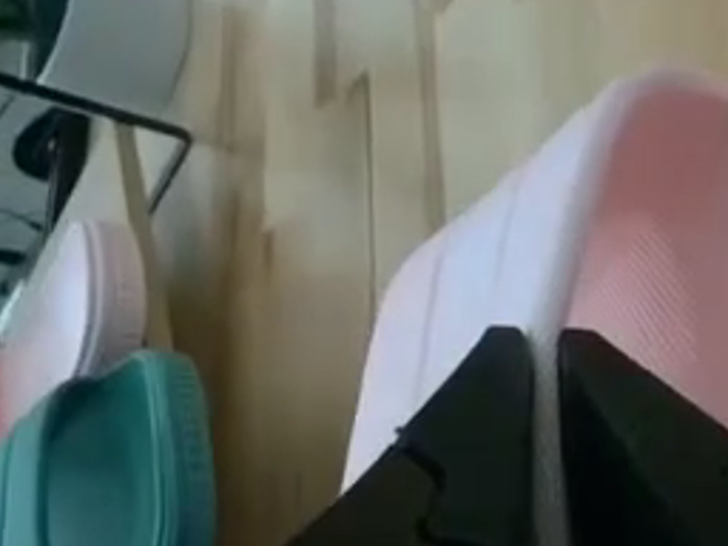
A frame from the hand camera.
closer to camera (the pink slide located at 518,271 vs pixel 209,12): The pink slide located at 518,271.
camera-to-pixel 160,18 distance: 57.3 cm.
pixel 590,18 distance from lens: 28.5 cm.
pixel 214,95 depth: 52.9 cm.
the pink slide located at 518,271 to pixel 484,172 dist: 20.6 cm.
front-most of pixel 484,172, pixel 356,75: Pixel 484,172.
